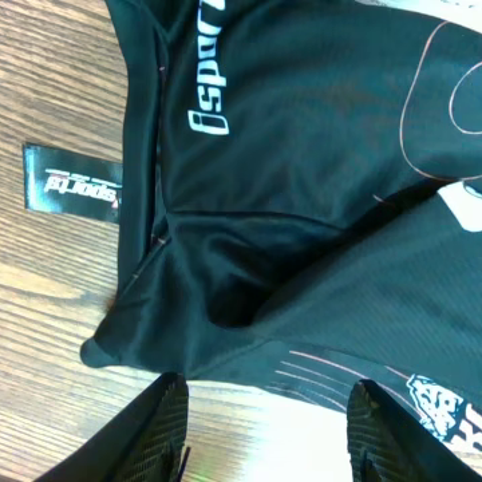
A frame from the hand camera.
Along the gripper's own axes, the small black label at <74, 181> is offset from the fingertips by 3 in to the left, 0 in up and 4 in forward.
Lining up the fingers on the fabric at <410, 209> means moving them 2 in to the right and 0 in up.
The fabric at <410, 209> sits 7 in from the camera.
